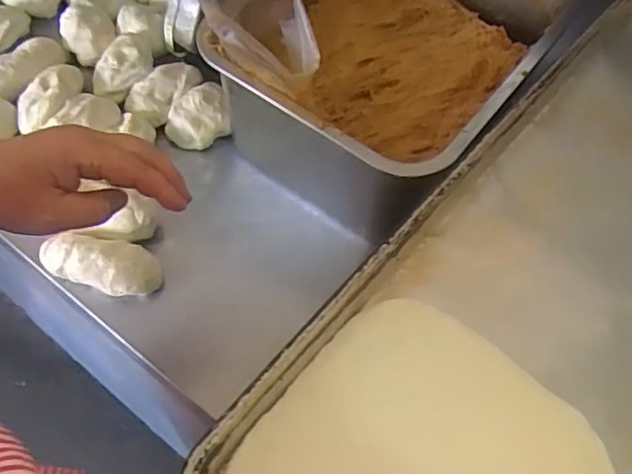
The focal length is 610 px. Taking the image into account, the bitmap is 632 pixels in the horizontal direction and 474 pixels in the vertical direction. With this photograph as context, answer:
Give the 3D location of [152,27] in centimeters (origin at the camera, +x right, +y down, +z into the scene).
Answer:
(-18.8, -24.1, 70.0)

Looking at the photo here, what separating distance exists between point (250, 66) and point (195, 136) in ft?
0.536

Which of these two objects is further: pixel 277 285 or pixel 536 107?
pixel 277 285

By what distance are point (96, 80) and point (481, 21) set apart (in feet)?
1.427

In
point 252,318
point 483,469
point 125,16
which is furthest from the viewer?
point 125,16

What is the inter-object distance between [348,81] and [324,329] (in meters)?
0.349

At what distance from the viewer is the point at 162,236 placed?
601 mm

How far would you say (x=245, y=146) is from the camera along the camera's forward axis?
0.632 m

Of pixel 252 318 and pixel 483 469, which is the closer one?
pixel 483 469

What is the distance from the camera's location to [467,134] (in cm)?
50.0

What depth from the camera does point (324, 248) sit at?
0.625 metres

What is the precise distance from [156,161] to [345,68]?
1.019ft

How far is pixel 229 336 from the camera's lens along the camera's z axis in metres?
0.612

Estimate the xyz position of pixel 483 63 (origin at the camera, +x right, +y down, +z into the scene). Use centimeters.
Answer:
(18.0, -18.7, 65.5)

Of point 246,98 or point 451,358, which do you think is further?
point 246,98

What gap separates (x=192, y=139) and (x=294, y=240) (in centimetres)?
15.4

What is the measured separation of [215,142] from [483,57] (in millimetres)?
305

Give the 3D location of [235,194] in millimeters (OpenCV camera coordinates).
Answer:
(-83, -44, 633)

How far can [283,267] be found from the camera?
2.030 ft

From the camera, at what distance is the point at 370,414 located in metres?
0.356

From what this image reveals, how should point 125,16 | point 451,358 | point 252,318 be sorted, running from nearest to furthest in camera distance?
1. point 451,358
2. point 252,318
3. point 125,16

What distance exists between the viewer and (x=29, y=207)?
35.7 cm

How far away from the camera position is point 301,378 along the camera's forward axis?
366 mm
